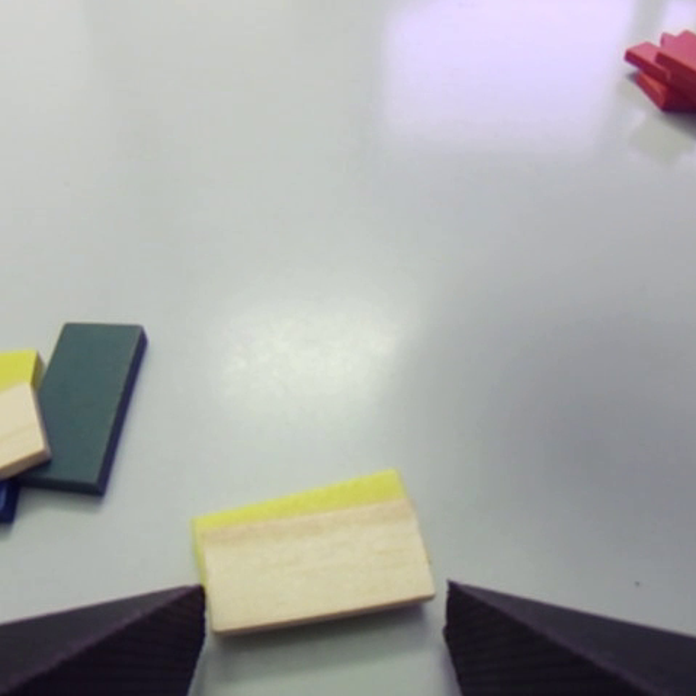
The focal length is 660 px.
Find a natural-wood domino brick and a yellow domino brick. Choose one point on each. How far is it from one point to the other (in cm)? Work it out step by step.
Natural-wood domino brick: at (314, 568), depth ~ 11.9 cm
Yellow domino brick: at (291, 500), depth ~ 12.4 cm
Difference in the image plane ~ 1.3 cm
Depth difference = 12.4 - 11.9 = 0.5 cm
Total distance = sqrt(difference in the image plane**2 + depth difference**2) = sqrt(1.3**2 + 0.5**2) = 1.4 cm
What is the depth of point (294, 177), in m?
0.18
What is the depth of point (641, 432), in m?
0.14
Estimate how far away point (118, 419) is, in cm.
14.0
